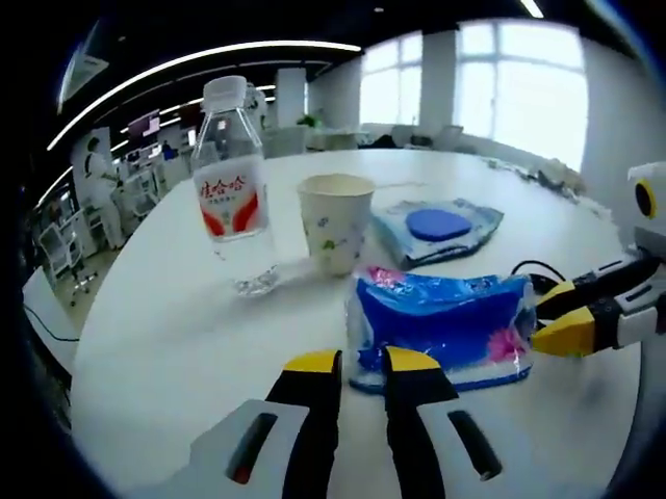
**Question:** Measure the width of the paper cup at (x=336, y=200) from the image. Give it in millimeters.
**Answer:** 53 mm, roughly.

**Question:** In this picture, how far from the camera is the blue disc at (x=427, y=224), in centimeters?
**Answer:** The blue disc at (x=427, y=224) sits about 27.5 cm away.

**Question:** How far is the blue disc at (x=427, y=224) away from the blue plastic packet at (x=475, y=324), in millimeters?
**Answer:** The distance is about 170 mm.

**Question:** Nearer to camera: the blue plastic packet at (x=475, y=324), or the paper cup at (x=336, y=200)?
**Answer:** The blue plastic packet is closer.

